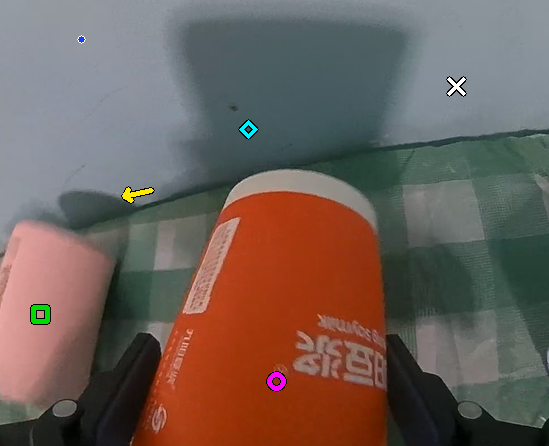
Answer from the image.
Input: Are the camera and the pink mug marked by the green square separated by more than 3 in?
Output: Yes
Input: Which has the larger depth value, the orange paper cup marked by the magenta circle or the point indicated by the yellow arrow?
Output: The point indicated by the yellow arrow
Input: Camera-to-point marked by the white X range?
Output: 4.8 in
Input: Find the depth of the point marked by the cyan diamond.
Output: 6.1 in
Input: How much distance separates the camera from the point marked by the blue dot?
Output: 3.8 in
